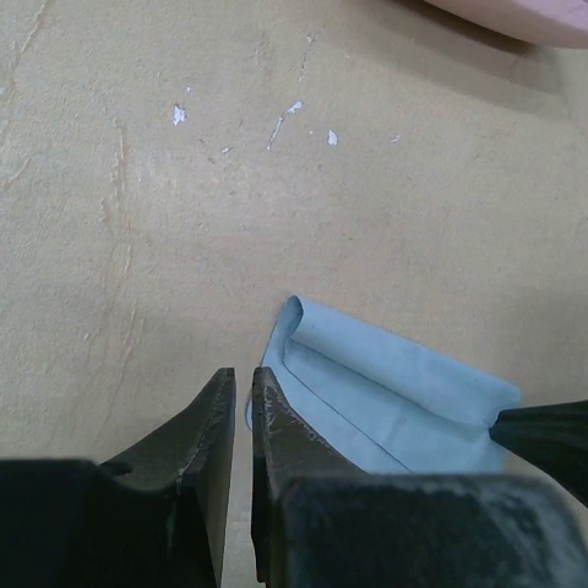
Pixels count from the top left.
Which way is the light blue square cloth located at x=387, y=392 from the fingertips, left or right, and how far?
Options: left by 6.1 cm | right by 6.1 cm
right by 6.1 cm

